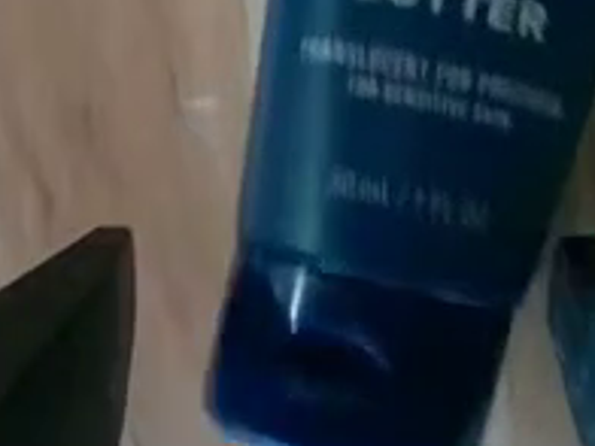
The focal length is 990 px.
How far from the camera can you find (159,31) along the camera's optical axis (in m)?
0.112

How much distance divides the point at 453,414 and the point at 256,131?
3.2 centimetres

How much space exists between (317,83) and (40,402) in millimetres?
37

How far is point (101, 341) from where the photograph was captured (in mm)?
92

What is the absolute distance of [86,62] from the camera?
0.113 metres

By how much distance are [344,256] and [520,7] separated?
2.8 cm

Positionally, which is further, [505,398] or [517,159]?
[505,398]

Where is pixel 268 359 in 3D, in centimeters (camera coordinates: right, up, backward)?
(-0.3, -1.2, -9.3)

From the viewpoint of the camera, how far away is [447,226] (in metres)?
0.089

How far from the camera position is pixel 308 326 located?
0.091 meters

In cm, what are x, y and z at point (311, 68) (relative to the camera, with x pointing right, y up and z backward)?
(0.1, 1.4, -9.0)

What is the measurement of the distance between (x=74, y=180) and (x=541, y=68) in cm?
5.6

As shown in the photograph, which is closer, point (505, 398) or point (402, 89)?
point (402, 89)

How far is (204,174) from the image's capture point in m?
0.114

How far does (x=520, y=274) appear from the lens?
94mm

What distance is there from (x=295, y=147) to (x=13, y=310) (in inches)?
1.14

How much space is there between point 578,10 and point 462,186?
2.0 cm

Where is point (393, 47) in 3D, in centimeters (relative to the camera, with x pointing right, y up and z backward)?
(0.9, 1.6, -8.9)

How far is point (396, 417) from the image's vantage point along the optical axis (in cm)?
9.2

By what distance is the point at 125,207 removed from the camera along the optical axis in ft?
0.380
